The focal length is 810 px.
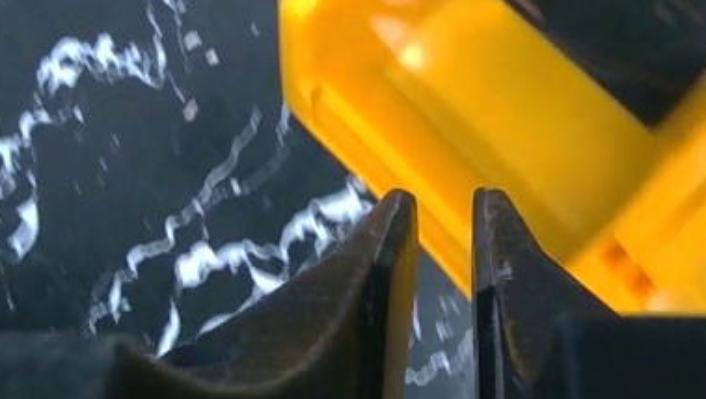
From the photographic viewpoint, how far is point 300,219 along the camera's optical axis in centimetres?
32.9

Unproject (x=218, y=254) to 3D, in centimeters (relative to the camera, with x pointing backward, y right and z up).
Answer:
(-34.7, -5.3, -2.2)

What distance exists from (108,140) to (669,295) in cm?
24.9

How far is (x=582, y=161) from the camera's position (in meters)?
0.28

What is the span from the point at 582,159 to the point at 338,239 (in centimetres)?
10.2

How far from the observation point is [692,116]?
10.12 inches

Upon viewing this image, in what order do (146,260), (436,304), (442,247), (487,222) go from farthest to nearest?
1. (146,260)
2. (436,304)
3. (442,247)
4. (487,222)

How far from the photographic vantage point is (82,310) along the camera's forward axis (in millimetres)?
380

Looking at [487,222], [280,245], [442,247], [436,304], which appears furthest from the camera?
[280,245]

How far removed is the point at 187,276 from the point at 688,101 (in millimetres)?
214

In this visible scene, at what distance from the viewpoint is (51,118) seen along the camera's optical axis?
37.6 cm

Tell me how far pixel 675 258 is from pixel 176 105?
0.731ft

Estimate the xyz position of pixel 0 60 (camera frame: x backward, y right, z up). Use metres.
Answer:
(-0.385, -0.156, 0.063)

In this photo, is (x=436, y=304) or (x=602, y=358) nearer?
(x=602, y=358)

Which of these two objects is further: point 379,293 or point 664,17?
point 664,17

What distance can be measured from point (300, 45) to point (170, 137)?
0.12m

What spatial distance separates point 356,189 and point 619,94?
0.11 metres

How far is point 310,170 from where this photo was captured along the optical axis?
32.5 cm

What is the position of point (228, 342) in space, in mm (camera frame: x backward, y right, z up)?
(-82, -11, -13)

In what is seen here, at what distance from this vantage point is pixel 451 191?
263mm

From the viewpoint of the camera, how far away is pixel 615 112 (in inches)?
10.60

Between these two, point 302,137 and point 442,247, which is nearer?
point 442,247

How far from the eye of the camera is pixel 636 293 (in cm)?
20.1
